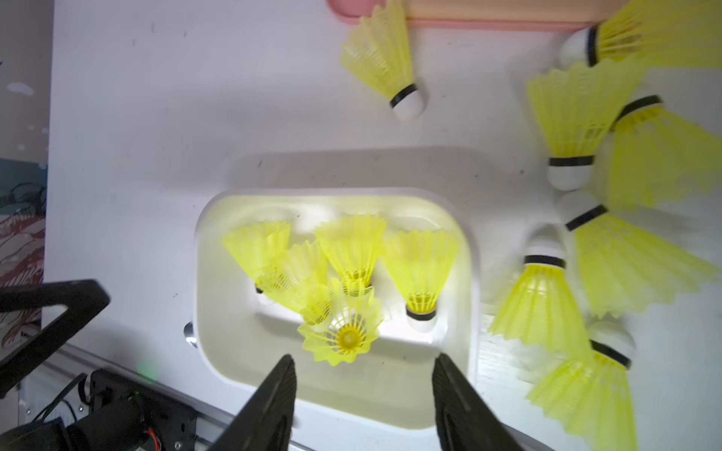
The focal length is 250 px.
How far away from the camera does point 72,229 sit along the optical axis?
39.4 cm

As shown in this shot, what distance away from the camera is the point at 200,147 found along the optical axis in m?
0.314

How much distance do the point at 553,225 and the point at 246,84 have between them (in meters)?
0.334

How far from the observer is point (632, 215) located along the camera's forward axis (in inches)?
7.32

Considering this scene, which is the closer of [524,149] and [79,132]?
[524,149]

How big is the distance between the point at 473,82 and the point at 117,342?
0.547 meters

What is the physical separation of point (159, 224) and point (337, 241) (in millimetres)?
278

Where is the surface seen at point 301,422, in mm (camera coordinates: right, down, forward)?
(-64, 203, 277)

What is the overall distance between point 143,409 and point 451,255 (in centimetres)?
42.3

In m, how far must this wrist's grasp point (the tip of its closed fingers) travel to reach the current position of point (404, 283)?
0.115

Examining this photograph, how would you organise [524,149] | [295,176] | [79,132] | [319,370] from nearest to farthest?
[524,149], [319,370], [295,176], [79,132]

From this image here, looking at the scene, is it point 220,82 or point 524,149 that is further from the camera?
point 220,82

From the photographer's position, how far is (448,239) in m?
0.186

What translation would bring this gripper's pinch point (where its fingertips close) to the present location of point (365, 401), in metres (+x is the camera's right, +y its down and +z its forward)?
(0.004, 0.085, 0.112)

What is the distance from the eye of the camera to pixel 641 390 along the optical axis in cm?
18.6

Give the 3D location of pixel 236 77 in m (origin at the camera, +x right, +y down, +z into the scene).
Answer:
(-0.144, -0.159, 0.295)

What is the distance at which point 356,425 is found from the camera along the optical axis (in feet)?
0.844

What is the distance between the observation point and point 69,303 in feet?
0.382

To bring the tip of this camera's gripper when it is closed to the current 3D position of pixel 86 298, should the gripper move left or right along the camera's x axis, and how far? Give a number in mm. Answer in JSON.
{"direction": "left", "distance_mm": 132}

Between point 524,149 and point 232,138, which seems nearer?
point 524,149

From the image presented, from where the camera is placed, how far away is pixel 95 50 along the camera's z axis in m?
0.376

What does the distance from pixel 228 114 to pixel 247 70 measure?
2.04 inches

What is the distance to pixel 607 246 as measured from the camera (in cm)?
17.6

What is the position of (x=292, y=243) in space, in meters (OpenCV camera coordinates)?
(-0.072, 0.019, 0.270)

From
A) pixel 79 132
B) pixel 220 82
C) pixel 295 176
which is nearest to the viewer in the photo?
pixel 295 176

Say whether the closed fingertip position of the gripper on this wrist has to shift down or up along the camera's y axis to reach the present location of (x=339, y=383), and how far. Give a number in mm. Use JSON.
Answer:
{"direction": "down", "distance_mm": 81}

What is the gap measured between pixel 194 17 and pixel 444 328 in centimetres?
44.2
